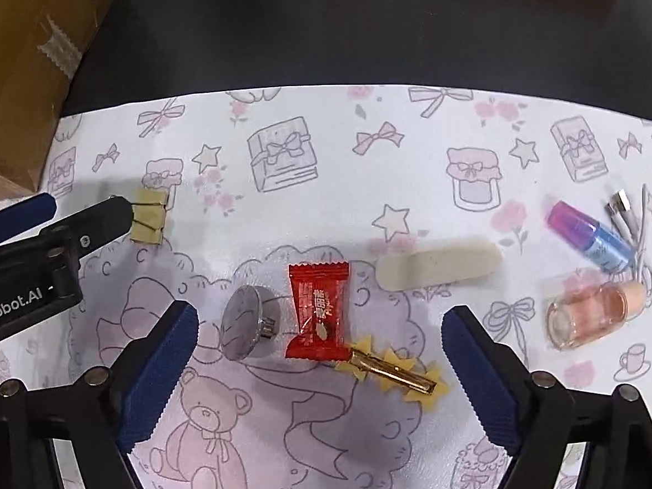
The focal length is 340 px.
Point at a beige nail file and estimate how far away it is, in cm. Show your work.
Location: (439, 264)
Edge pixels: (435, 249), (442, 283)
Apparent size = sqrt((442 - 435)**2 + (283 - 249)**2) = 35 px
True size ~ 1.7 cm
Depth = focal length * true size / apparent size = 340 * 1.7 / 35 = 16.5 cm
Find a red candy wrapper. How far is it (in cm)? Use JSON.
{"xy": [317, 309], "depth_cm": 15.2}
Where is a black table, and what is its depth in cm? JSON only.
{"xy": [317, 28], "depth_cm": 21.7}
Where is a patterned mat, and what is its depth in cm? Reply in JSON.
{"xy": [373, 473], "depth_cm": 13.6}
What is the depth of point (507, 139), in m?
0.174
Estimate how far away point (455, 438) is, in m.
0.136
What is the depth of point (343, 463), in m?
0.141
